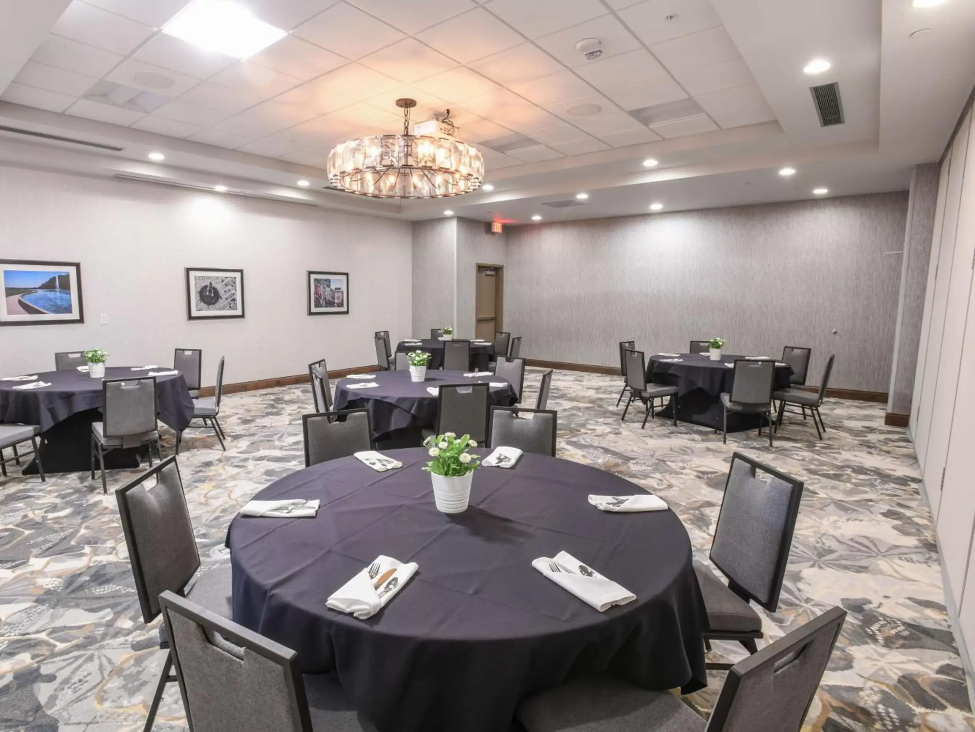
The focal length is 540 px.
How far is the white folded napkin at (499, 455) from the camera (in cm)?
276.8
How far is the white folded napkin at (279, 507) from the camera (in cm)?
212.1
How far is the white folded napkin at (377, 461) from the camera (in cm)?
271.6
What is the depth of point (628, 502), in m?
2.170
